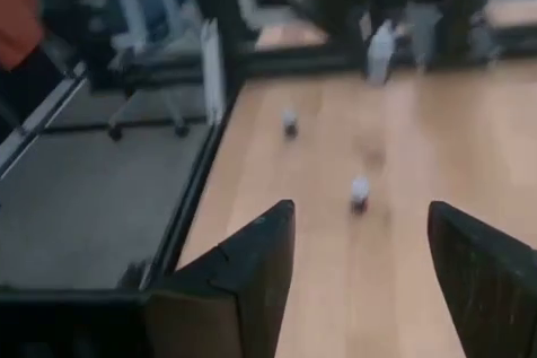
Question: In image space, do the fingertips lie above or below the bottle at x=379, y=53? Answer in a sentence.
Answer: In the image, the fingertips are below the bottle at x=379, y=53.

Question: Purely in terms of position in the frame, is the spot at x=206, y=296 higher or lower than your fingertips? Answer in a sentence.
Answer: The spot at x=206, y=296 is lower in the frame.

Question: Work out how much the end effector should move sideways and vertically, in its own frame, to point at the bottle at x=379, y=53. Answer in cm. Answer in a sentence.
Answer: The alignment correction needed for the bottle at x=379, y=53 in the gripper's frame is 3.1 cm to the right and 3.7 cm up.

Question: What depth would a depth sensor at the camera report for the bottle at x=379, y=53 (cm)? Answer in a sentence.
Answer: The distance from the camera to the bottle at x=379, y=53 is 28.5 cm.

